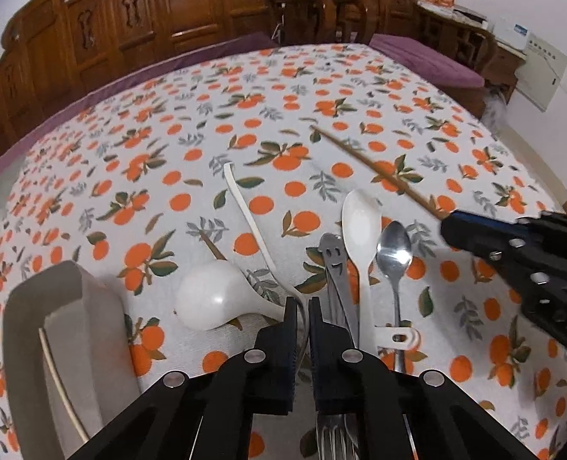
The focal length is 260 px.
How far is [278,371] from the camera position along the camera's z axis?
0.076m

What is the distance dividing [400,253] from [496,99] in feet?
5.361

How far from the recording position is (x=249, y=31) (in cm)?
87.9

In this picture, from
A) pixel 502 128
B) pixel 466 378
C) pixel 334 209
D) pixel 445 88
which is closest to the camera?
pixel 466 378

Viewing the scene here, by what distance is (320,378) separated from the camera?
0.074 m

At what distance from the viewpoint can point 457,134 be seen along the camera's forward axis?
0.962 feet

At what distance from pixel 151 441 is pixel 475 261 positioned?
24.9 centimetres

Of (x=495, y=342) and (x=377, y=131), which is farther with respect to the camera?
(x=377, y=131)

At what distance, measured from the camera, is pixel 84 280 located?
5.20 inches

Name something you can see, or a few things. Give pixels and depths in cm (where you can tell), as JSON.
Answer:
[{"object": "fork", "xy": [248, 218], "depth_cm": 21.8}, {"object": "holder", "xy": [61, 291]}, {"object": "ladle", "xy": [214, 297], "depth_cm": 15.6}, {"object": "thin stick", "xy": [59, 380]}, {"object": "metal spoon", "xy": [395, 248], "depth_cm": 17.9}, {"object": "smiley-handled utensil", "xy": [331, 255], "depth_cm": 19.3}]

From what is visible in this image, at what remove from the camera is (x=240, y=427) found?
51 mm

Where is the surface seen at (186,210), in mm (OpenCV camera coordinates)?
(-88, -18, 226)

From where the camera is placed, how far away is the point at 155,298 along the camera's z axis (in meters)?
0.180

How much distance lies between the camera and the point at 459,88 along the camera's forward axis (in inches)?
28.13

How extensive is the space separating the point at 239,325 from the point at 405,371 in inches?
4.66

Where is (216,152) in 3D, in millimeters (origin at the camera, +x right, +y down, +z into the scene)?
(-74, -85, 271)

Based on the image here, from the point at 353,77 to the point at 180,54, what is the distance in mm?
863

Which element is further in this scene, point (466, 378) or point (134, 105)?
point (134, 105)
